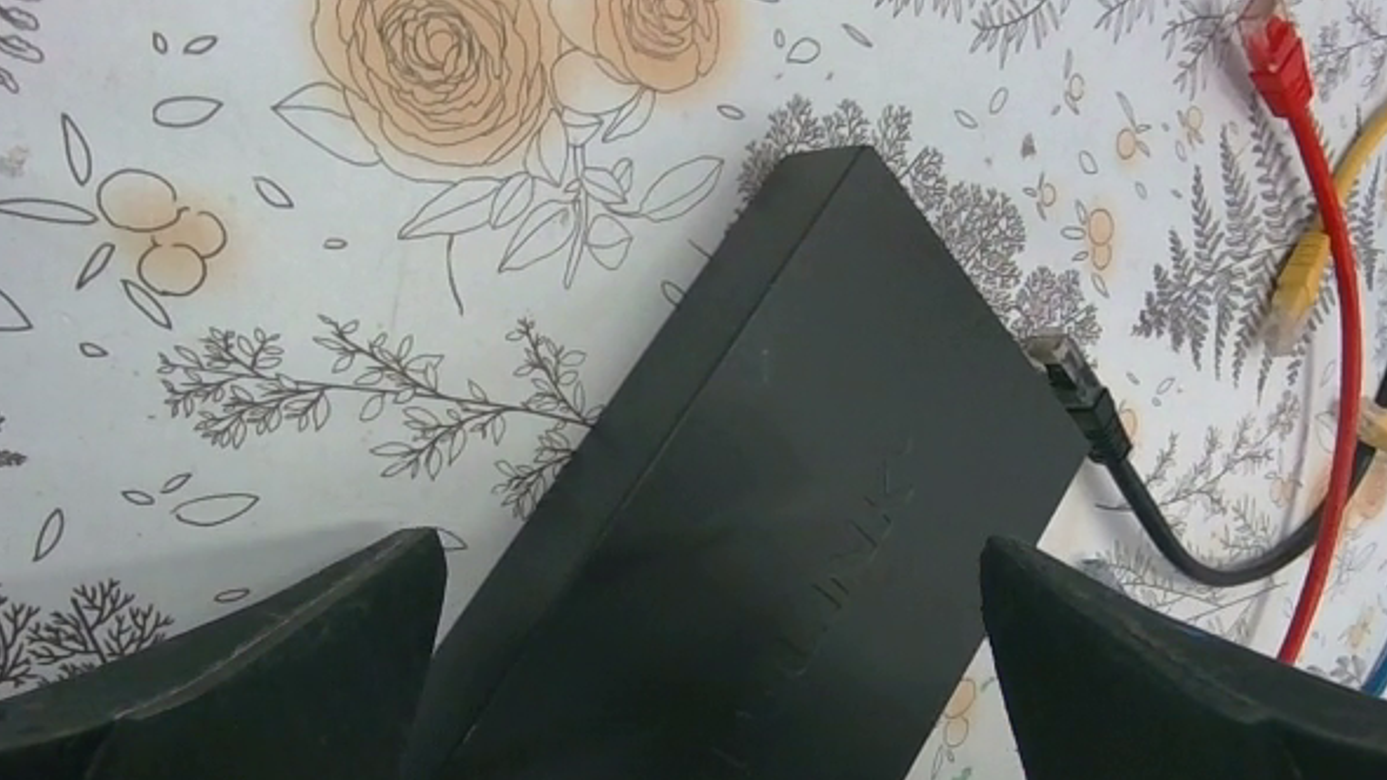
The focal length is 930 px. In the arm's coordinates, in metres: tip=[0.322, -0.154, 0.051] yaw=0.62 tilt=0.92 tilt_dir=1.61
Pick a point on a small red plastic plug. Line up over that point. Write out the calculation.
Small red plastic plug: at (1270, 43)
Going straight down, the gripper lands at: (679, 545)
Gap right in the image ≈ 0.209 m
Gap up in the image ≈ 0.117 m
Image right, in the arm's axes = (cos(yaw), sin(yaw)) = (cos(0.62), sin(0.62)) = (0.814, 0.581)
Image up, in the arm's axes = (-sin(yaw), cos(yaw)) = (-0.581, 0.814)
Move = gap right × image right + gap up × image up = 0.209 × (0.814, 0.581) + 0.117 × (-0.581, 0.814) = (0.102, 0.217) m
New position = tip + move = (0.322, -0.154) + (0.102, 0.217) = (0.424, 0.063) m
Distance to move = √(0.102² + 0.217²) = 0.240 m
Already lined up (within 0.02 m)? 0.240 ≥ 0.02, so no
